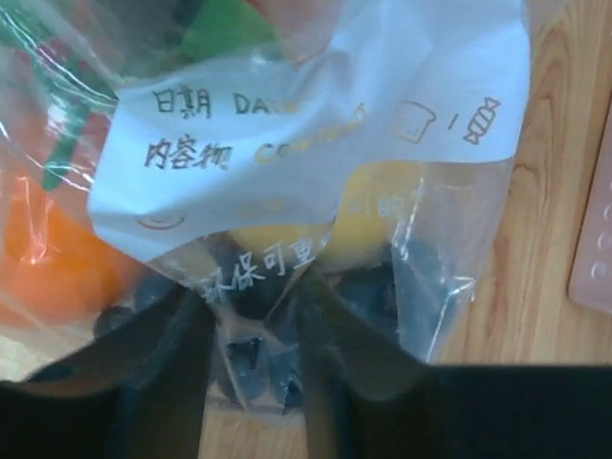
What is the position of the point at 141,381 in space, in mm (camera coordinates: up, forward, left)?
(-20, 69, 22)

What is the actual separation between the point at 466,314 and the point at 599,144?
0.393ft

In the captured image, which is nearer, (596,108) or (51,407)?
(51,407)

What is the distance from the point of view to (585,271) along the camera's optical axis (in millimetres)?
268

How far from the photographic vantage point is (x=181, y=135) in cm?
10.2

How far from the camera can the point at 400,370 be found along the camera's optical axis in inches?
3.05

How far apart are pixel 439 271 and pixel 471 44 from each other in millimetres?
66

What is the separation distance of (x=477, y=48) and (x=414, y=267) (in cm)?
6.2

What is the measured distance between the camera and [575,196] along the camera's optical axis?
285 millimetres

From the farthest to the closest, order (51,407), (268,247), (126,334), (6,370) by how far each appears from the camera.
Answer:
(6,370)
(268,247)
(126,334)
(51,407)

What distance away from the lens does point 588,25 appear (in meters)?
0.293

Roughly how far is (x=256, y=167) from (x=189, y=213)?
0.053 ft

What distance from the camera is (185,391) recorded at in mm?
94

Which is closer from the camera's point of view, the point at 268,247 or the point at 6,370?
the point at 268,247

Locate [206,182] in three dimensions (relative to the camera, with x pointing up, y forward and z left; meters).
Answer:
(0.009, 0.102, 0.019)

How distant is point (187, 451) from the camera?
100 mm

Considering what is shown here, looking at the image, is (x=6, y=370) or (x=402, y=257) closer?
(x=402, y=257)

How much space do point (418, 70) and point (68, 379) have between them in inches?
3.56

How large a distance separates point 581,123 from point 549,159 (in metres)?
0.028

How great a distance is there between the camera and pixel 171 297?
0.374ft

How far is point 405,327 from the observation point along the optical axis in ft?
0.497

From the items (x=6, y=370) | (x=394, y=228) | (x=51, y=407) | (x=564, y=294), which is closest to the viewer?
(x=51, y=407)

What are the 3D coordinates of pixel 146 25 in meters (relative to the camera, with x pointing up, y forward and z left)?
(0.043, 0.109, 0.034)
